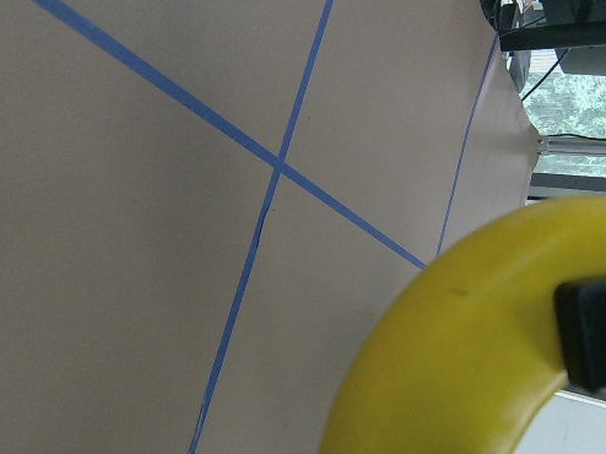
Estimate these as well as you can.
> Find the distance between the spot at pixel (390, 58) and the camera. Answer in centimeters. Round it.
64
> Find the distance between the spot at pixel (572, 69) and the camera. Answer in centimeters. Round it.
114
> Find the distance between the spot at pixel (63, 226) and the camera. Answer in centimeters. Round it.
35
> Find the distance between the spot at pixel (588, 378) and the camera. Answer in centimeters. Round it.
11
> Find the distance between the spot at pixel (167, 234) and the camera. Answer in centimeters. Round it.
41
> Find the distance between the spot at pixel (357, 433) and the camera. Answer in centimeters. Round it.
11
